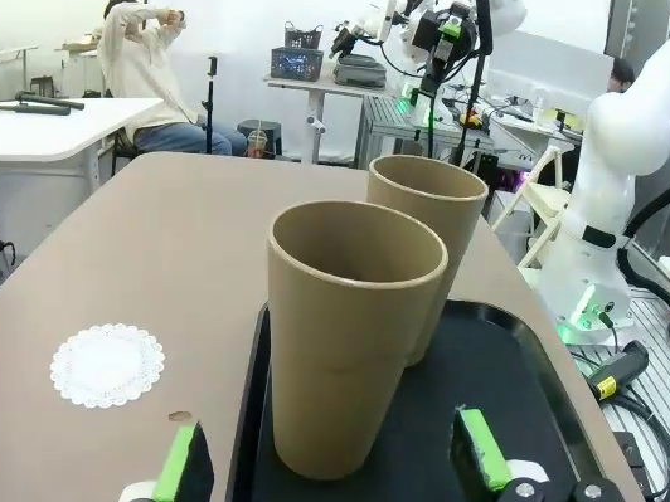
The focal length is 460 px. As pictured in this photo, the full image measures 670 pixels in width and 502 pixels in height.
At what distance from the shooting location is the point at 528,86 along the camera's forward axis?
2084mm

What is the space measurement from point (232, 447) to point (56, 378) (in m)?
0.157

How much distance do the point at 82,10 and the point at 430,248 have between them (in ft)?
15.269

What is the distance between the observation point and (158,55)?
216.3 cm

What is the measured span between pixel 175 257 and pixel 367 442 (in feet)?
1.056

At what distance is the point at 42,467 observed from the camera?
0.234m

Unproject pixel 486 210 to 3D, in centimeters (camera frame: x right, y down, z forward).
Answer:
(75.2, -20.6, 218.2)

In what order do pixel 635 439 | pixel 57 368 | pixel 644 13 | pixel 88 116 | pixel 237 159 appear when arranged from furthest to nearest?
pixel 644 13 → pixel 88 116 → pixel 237 159 → pixel 635 439 → pixel 57 368

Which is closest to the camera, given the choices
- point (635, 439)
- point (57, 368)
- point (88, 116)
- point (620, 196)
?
point (57, 368)

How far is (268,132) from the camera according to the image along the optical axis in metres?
2.611

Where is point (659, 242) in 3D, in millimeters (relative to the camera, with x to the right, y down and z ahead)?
(2445, -103, 2848)

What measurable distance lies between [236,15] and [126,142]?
1280 millimetres

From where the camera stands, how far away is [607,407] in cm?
54.9

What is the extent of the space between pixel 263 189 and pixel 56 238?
31.8 centimetres

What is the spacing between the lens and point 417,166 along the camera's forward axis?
1.180ft

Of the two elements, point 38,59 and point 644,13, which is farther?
point 38,59

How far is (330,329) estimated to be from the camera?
0.195 metres

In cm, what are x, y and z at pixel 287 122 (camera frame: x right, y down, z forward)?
(-33.8, -92.6, 319.4)

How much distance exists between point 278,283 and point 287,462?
139 mm

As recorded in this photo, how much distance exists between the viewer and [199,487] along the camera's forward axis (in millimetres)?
114

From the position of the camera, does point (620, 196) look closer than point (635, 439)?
No

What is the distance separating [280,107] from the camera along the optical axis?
315.1 centimetres

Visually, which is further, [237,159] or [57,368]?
[237,159]
